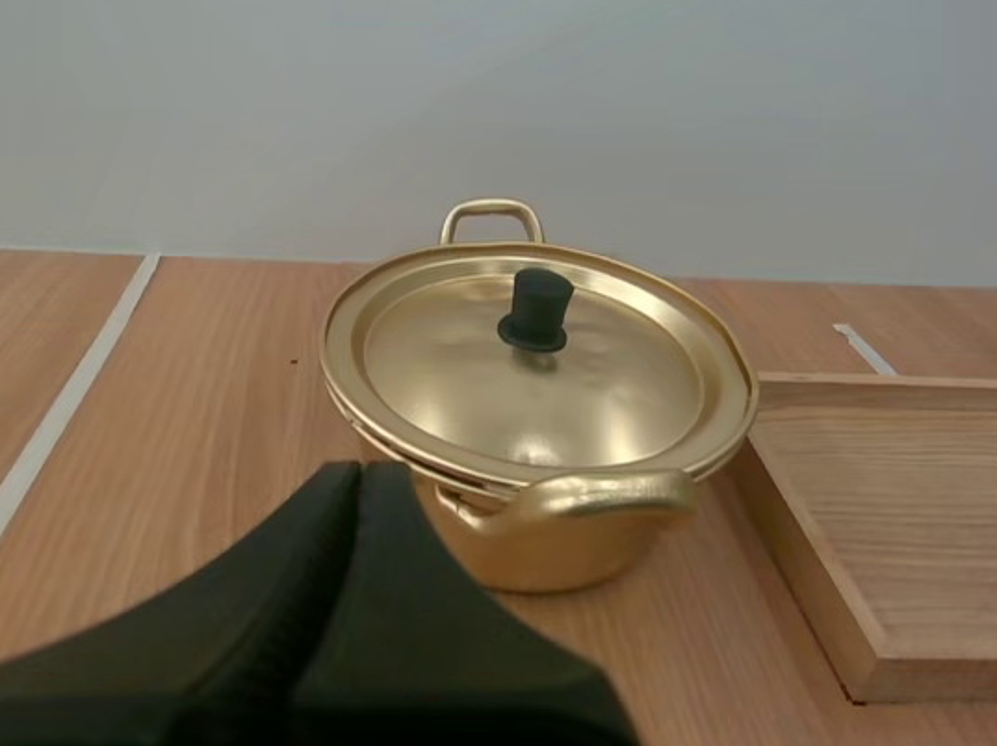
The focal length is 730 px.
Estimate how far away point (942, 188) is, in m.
0.48
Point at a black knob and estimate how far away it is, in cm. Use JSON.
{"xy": [531, 325], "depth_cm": 27.5}
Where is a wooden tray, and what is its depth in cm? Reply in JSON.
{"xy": [882, 483], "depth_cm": 32.5}
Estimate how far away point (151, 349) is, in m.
0.39
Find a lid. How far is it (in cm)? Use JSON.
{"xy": [507, 366], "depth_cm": 26.7}
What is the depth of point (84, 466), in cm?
31.0
